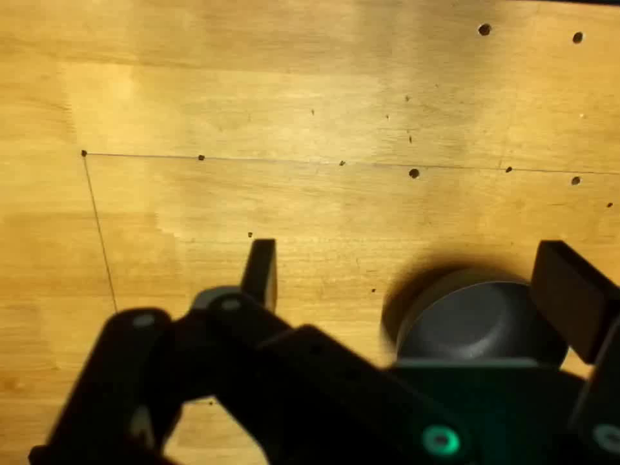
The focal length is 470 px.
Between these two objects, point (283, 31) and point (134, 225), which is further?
point (134, 225)

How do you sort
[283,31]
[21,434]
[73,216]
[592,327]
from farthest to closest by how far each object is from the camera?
[21,434]
[73,216]
[283,31]
[592,327]

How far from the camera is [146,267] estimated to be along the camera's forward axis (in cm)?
49.4

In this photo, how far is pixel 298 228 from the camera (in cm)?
48.1

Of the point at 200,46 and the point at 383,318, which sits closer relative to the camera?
the point at 200,46

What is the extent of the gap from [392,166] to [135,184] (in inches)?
9.68

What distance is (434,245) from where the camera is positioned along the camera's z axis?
49.4 cm

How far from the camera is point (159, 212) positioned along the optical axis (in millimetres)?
467

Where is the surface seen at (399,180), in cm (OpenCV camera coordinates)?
(8.8, -5.1, 46.1)

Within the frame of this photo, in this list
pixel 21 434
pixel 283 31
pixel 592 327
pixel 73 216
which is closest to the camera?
pixel 592 327

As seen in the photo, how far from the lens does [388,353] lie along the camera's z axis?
55.4 centimetres

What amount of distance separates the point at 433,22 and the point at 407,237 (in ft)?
0.666

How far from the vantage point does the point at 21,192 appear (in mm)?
451

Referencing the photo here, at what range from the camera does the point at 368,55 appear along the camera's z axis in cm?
41.0

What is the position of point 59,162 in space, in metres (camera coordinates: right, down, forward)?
(-0.230, -0.064, 0.440)

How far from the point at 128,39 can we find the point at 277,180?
0.566ft

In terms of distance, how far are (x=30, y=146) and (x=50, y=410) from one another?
1.079ft

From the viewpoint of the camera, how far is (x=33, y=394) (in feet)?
1.850

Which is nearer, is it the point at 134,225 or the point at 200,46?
the point at 200,46

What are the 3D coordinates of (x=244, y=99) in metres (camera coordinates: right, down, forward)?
(-0.058, -0.118, 0.422)

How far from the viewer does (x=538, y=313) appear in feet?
1.656

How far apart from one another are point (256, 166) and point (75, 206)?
178 millimetres

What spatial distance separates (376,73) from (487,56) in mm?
99
